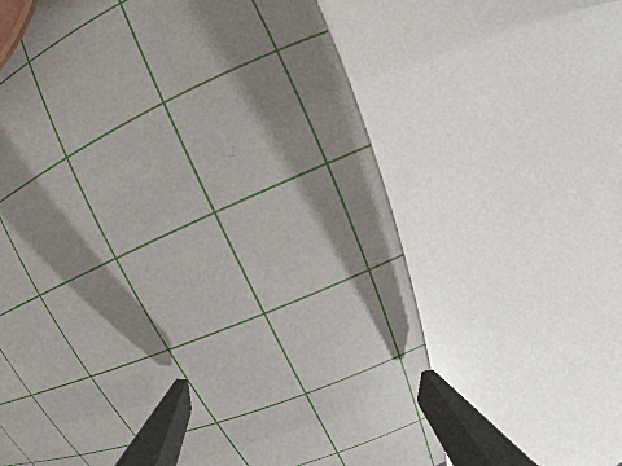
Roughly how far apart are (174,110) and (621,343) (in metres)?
0.27

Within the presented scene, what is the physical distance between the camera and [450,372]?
16.3 centimetres

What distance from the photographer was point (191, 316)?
144 mm

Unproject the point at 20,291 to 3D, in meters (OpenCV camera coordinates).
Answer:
(-0.126, 0.026, 0.133)

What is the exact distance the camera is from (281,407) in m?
0.16

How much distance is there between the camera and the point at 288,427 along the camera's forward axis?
0.16m

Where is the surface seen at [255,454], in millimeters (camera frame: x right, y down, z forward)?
(-25, 109, 166)

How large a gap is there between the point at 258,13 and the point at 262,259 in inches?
3.52

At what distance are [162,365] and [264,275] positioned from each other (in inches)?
2.39

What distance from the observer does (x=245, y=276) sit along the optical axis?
0.14 m

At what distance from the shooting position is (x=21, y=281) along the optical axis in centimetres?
13.2

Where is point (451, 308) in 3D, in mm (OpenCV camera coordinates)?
(59, 32, 154)

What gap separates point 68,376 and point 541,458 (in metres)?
0.28

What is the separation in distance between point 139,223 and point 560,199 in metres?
0.18

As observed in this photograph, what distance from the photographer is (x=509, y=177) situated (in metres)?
0.14

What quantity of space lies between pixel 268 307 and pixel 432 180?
7.8 cm

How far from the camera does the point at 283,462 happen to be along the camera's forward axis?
0.17 m

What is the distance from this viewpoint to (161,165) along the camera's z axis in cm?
12.9
